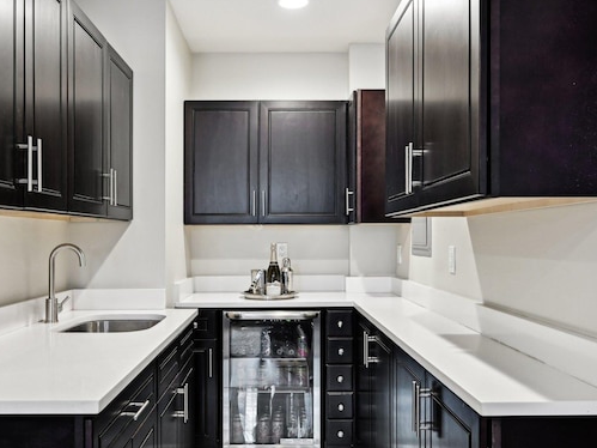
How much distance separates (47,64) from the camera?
2.00 m

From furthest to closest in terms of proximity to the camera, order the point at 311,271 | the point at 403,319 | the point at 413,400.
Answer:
the point at 311,271
the point at 403,319
the point at 413,400

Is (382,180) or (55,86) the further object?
(382,180)

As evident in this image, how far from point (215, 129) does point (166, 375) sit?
192cm

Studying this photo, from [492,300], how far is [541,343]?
500 millimetres

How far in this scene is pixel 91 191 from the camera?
8.12 ft

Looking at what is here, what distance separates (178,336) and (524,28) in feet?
6.45

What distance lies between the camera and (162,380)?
2.27 meters

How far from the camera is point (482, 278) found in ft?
7.90

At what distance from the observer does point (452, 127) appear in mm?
1671

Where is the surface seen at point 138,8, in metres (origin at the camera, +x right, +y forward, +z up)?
(-0.90, 3.16, 1.21)

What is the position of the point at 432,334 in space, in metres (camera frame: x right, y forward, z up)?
(0.54, 2.31, -0.44)

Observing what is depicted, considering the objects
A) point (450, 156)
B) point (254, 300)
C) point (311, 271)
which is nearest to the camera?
point (450, 156)

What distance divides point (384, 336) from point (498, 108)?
1394 mm

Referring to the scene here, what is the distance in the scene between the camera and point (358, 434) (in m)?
3.41

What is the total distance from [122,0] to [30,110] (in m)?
1.59

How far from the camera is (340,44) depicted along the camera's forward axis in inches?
158

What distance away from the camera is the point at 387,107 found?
2.62 m

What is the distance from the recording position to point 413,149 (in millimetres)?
2144

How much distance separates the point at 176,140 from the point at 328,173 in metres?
1.04

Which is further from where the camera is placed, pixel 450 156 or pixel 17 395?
pixel 450 156

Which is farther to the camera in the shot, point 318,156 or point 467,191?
point 318,156

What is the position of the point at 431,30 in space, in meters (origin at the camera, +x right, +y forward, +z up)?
(0.44, 1.93, 0.64)
